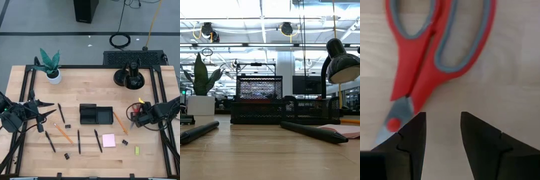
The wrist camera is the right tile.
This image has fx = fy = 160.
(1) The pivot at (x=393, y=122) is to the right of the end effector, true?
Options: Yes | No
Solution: No
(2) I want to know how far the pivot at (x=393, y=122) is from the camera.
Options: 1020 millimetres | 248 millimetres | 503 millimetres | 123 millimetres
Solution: 123 millimetres
